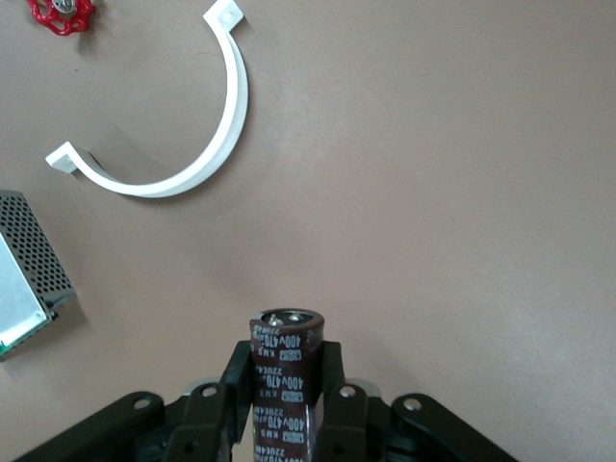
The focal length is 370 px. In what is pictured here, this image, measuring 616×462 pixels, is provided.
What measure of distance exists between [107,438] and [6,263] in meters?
0.273

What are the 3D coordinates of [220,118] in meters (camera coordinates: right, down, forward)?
(-0.073, -0.094, 0.300)

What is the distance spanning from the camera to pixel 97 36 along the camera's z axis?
0.317 meters

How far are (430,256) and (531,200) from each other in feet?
0.265

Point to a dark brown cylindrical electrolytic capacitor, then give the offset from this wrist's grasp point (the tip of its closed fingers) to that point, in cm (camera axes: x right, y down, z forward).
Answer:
(286, 370), offset (0.1, -1.3, -2.9)

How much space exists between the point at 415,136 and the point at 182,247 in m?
0.204

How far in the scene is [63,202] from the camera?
0.325 metres

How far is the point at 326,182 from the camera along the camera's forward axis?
28.7cm

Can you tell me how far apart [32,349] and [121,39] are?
0.930 feet

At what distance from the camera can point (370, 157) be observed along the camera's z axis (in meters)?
0.282

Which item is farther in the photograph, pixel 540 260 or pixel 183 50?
pixel 183 50

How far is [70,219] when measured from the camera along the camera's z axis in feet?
1.063

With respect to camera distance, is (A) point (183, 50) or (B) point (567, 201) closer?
(B) point (567, 201)

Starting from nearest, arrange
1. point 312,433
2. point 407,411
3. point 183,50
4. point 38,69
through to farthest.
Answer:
point 407,411, point 312,433, point 183,50, point 38,69

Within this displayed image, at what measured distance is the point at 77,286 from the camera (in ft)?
1.062

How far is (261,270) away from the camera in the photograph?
0.974ft

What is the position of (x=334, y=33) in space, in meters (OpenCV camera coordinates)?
(0.018, -0.155, 0.284)

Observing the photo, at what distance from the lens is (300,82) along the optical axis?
28.9 cm
